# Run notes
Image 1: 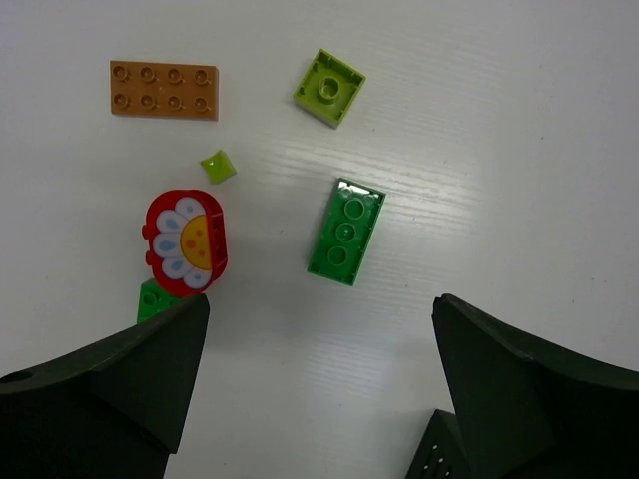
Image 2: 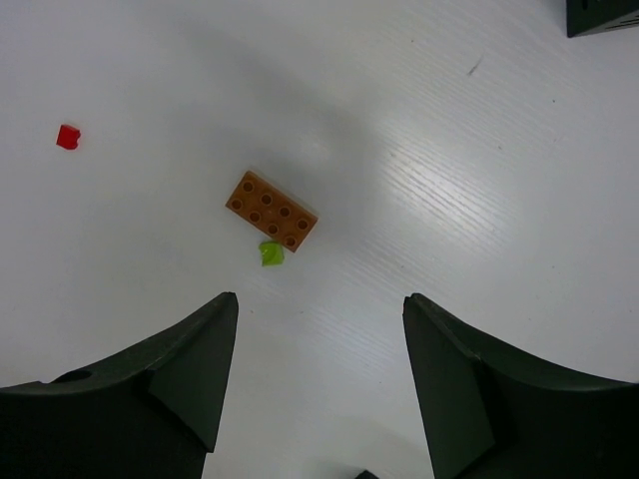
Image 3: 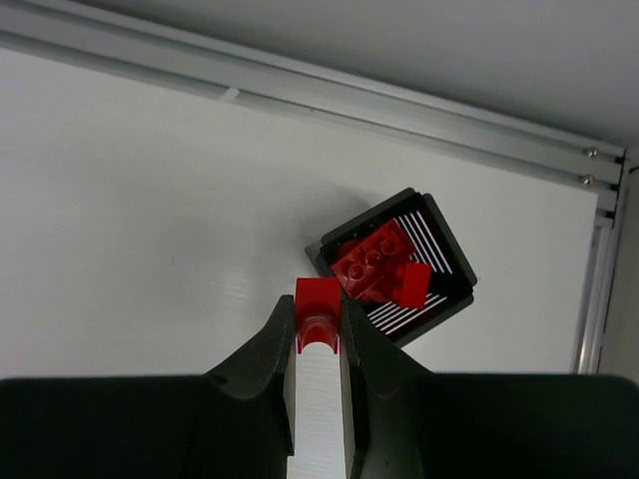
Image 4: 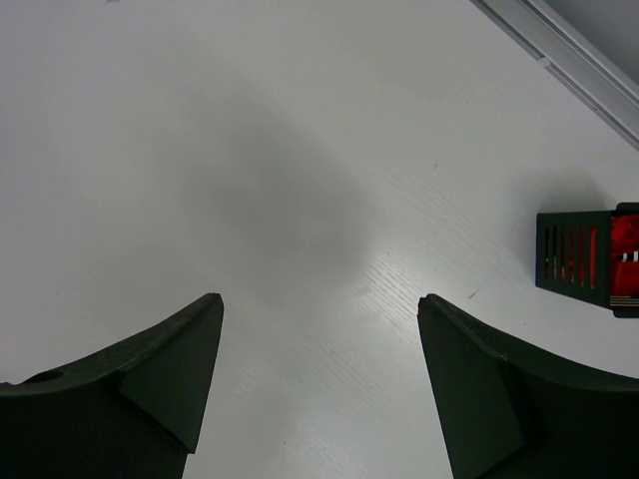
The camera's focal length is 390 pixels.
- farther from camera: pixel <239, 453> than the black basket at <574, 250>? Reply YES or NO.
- YES
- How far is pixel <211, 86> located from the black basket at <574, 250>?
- 36.8 centimeters
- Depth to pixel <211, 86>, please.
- 38.9 centimeters
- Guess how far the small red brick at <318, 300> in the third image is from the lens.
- 13.3 centimeters
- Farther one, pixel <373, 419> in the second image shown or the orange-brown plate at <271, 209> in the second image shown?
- Pixel <373, 419> in the second image shown
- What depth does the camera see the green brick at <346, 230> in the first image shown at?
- 25.8 centimeters
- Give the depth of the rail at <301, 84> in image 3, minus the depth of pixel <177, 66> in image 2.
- 9.1 centimeters
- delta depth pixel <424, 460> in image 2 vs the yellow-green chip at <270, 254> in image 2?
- 5.8 centimeters
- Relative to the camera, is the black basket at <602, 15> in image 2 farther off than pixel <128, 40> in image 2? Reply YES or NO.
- NO
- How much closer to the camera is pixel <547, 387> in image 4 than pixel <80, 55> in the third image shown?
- 27.3 centimeters
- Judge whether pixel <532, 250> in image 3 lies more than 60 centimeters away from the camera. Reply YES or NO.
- NO
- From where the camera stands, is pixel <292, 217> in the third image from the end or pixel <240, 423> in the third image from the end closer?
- Pixel <292, 217> in the third image from the end
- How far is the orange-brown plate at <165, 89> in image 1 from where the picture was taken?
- 23.8 centimeters
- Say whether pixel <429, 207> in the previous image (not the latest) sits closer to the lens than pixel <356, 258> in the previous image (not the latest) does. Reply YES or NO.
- YES
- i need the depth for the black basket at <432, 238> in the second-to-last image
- 27.5 centimeters
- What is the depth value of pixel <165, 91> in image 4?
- 39.0 centimeters
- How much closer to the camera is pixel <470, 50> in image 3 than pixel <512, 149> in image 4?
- 6.8 centimeters
